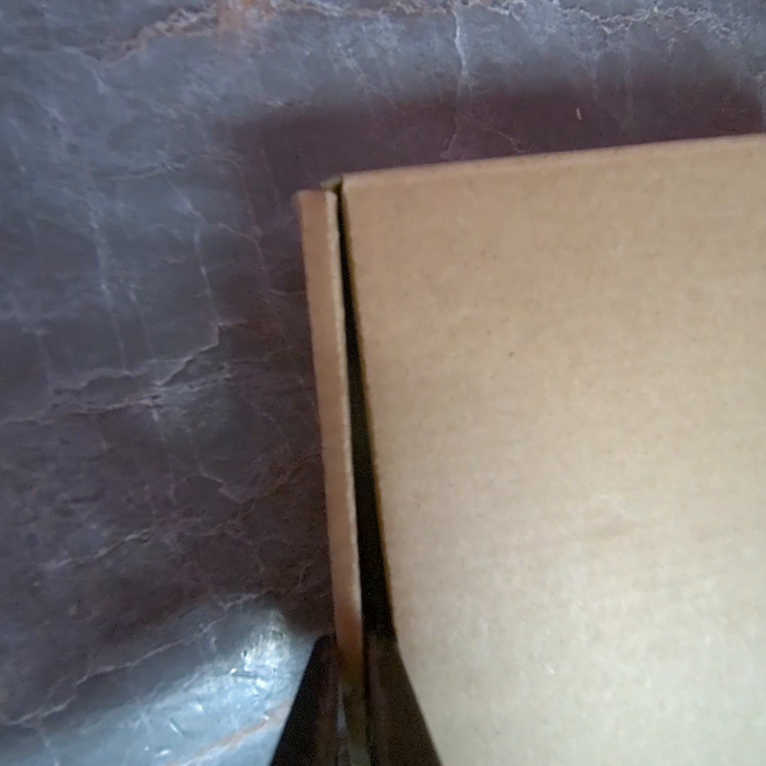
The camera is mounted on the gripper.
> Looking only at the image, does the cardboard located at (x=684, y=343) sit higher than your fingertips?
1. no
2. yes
2.
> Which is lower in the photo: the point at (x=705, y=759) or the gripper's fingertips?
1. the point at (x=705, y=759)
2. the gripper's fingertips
1.
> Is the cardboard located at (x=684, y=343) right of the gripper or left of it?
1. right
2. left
1.
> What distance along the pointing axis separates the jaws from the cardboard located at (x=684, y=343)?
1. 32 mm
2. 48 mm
1.
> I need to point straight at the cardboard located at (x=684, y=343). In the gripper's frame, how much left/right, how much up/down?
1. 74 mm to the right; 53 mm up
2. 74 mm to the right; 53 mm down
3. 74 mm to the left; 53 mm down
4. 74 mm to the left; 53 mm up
1.
